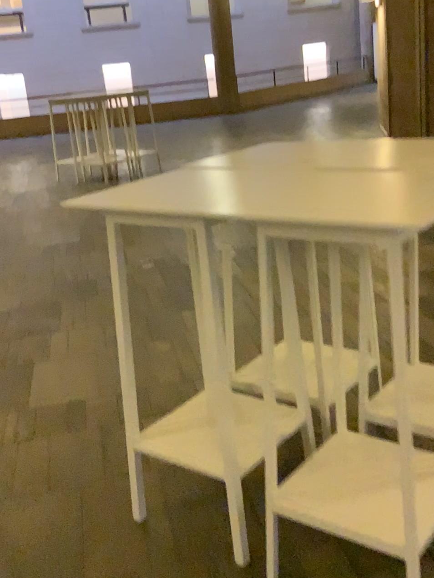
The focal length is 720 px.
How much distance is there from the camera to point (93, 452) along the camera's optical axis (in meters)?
3.12

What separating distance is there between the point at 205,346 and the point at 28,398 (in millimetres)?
1469

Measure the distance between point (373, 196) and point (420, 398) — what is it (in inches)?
40.7

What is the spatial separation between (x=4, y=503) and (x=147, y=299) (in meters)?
2.21

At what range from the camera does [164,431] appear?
2.59 m

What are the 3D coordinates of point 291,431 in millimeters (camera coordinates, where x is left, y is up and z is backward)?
(-273, -525, -2676)

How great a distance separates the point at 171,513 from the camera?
8.68 ft

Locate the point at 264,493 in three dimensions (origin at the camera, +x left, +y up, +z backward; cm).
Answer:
(-15, -63, -226)

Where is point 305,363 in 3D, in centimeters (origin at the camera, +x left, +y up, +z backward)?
(-32, -27, -265)

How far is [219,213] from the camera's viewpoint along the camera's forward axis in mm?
1972

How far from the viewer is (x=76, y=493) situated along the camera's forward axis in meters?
2.84

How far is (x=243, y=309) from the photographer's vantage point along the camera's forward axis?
14.5ft

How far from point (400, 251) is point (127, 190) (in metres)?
0.98

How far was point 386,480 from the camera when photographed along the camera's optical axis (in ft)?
7.23

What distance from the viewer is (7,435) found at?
3340 mm

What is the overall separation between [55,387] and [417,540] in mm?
2296

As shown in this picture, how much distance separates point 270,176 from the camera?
2.30 meters
